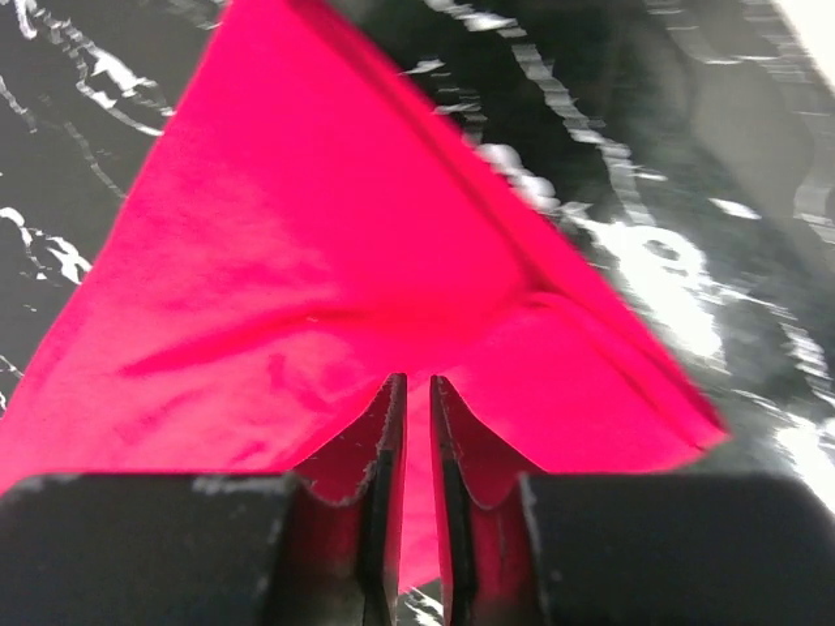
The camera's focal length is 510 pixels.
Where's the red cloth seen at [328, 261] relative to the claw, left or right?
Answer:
left
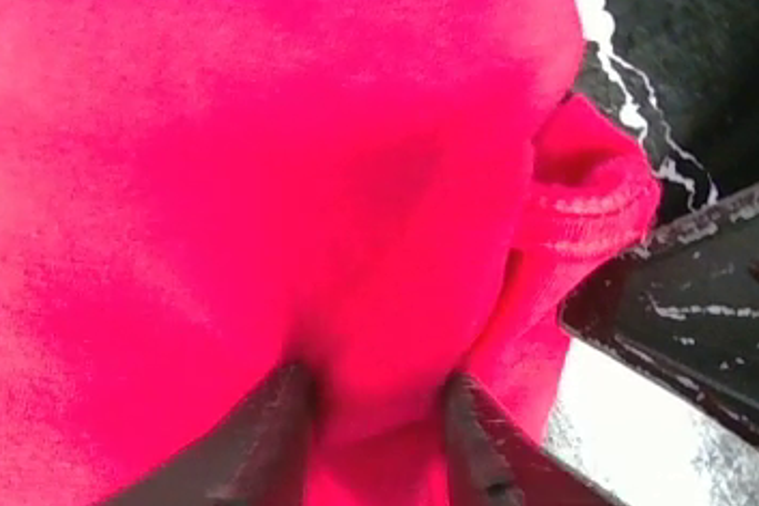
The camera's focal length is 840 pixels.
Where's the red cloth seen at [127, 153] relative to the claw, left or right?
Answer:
left
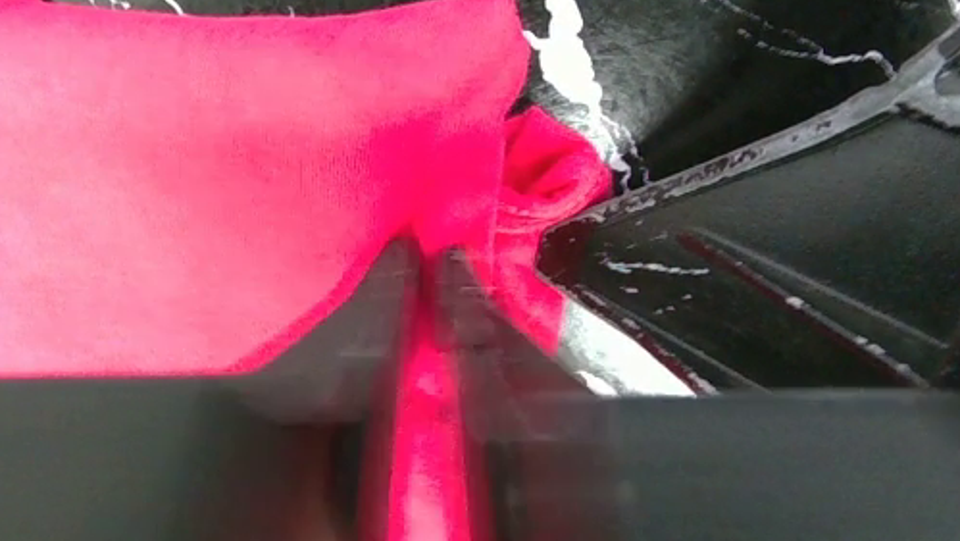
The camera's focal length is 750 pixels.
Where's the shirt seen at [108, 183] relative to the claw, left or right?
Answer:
left
